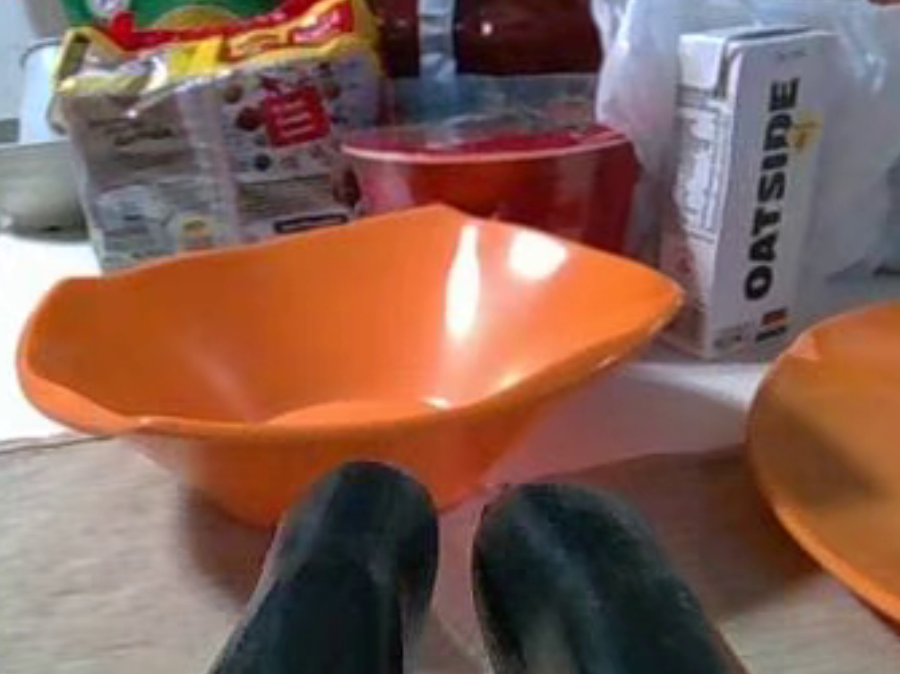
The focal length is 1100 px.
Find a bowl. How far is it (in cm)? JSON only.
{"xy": [331, 350], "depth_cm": 40.3}
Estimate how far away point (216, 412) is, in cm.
37.6
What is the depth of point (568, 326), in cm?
34.9
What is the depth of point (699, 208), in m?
0.40
